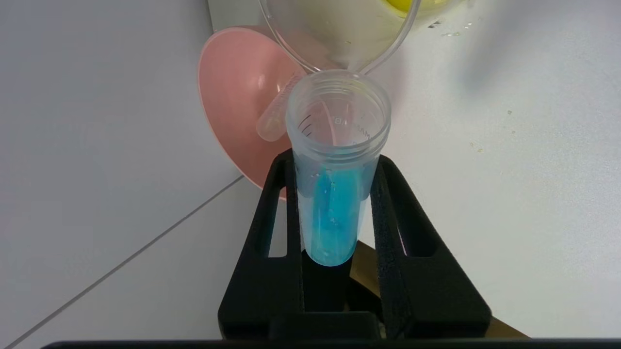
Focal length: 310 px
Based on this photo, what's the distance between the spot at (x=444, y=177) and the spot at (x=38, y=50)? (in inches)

12.7 in

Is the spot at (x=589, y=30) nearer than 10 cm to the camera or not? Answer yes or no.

No

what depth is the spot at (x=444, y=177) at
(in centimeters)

26.0 cm

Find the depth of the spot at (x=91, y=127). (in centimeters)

27.2 cm

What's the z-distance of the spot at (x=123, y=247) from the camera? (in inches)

13.4 in

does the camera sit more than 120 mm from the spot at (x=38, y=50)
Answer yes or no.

Yes

